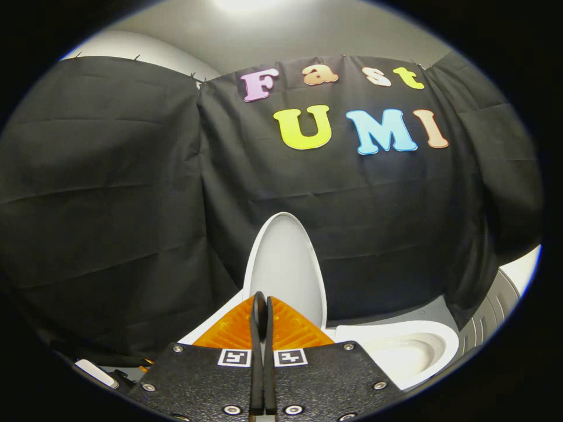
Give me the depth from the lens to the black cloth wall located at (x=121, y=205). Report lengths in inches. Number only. 24
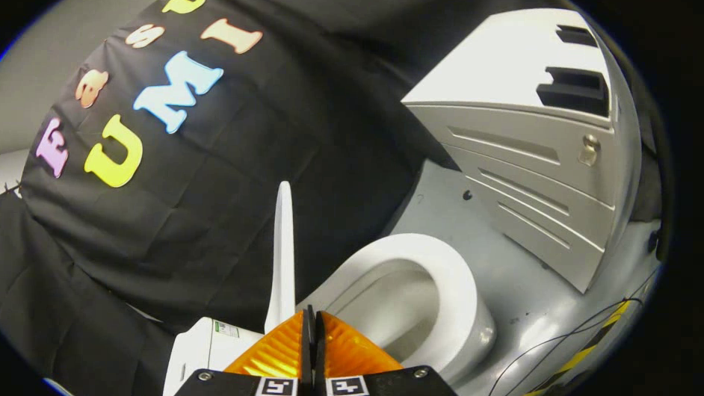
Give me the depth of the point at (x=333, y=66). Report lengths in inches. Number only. 37
